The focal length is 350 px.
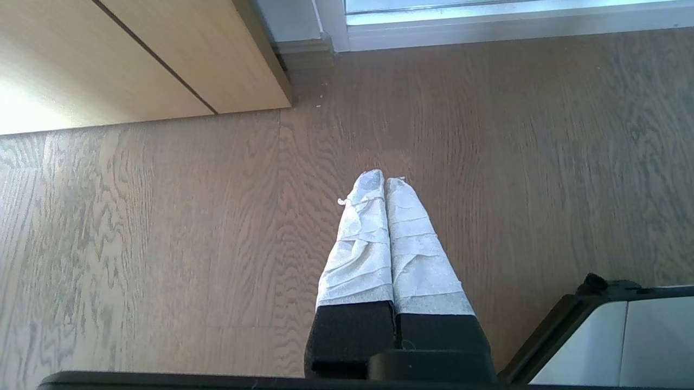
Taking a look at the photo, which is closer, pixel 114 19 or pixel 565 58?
pixel 114 19

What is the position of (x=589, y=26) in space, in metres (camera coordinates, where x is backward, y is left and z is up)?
(-0.678, -0.465, 0.334)

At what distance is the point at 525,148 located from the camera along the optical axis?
660 mm

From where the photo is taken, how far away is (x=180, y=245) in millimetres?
673

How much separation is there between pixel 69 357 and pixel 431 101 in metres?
0.848

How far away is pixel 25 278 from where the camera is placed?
2.289 ft

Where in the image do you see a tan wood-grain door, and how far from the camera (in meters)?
(135,54), 0.509 meters

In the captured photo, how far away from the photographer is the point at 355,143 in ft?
2.255

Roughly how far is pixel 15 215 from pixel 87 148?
199 millimetres

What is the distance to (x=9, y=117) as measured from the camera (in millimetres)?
676

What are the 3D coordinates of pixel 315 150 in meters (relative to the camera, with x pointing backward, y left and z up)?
(-0.690, 0.065, 0.095)

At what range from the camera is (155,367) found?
24.72 inches

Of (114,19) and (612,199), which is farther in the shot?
(612,199)

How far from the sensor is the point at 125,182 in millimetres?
711

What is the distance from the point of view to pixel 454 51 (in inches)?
28.05

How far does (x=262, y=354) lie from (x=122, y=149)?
19.84 inches

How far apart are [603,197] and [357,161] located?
44.9cm
